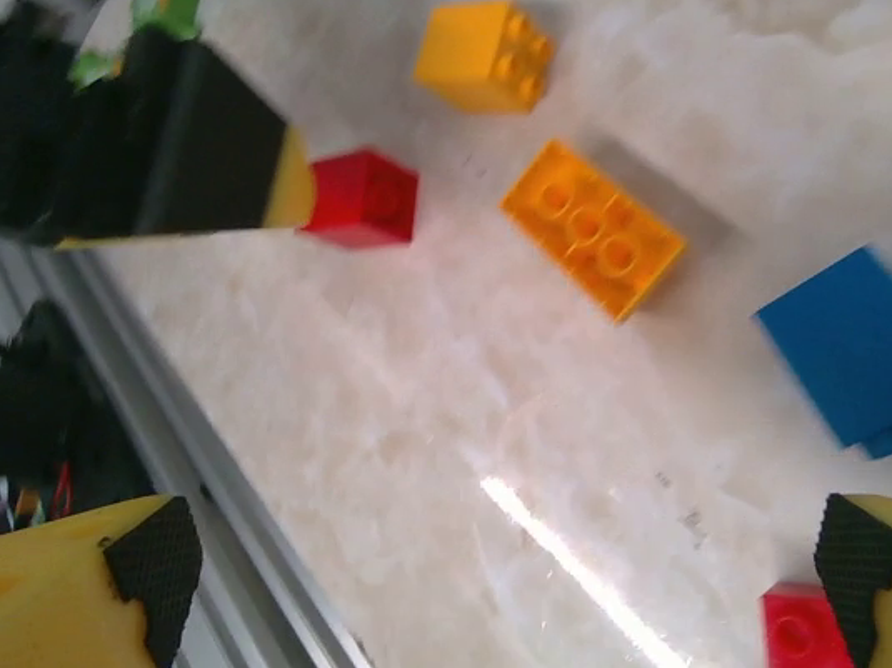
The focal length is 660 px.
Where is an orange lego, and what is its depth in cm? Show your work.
Location: (594, 229)
Edge pixels: (556, 264), (624, 191)
Apparent size = √((624 - 556)² + (264 - 191)²) = 100 px
True size ≈ 3.2 cm
Distance = focal length × true size / apparent size = 660 × 3.2 / 100 = 21.1 cm
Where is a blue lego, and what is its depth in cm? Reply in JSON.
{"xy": [866, 347], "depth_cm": 15.1}
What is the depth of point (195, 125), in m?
0.18
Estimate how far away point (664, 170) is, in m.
0.22
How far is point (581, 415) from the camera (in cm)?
22.0
